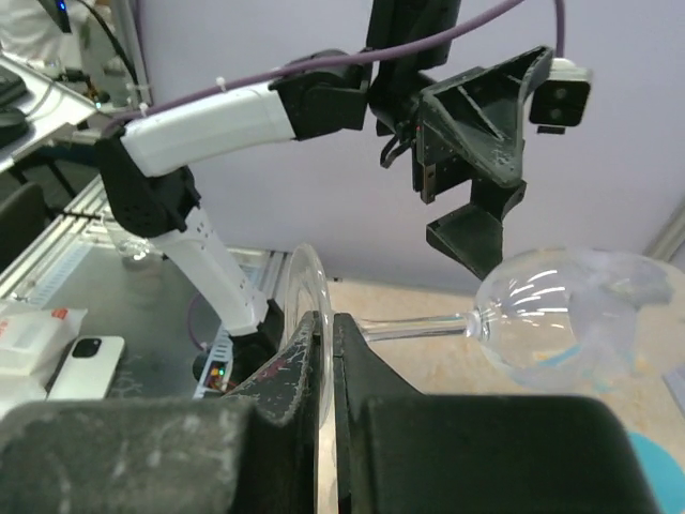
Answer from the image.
Prompt: What's nearer the camera in this picture, pixel (315, 115) or pixel (221, 444)?
Response: pixel (221, 444)

Prompt: For this image, determine the depth of pixel (536, 306). Report lengths in centimeters. No need to be exact.
Response: around 17 centimeters

Prompt: So how far away from us is pixel (654, 198) in this picture, in centimeters? No need to be exact.
Response: around 78 centimeters

Prompt: Say the depth of pixel (490, 112). Report lengths in centimeters. No need to be exact.
Response: around 27 centimeters

Prompt: Depth estimate for pixel (529, 154), please. Report lengths in centimeters. No need to be exact.
Response: around 75 centimeters

Prompt: Give me the range from the camera to pixel (170, 321). Report lengths in centimeters. No need to be exact.
Response: around 79 centimeters

Prompt: Measure how far pixel (490, 112) and pixel (170, 321) are from each other. Report lengths in centimeters. No need to be exact.
Response: around 70 centimeters

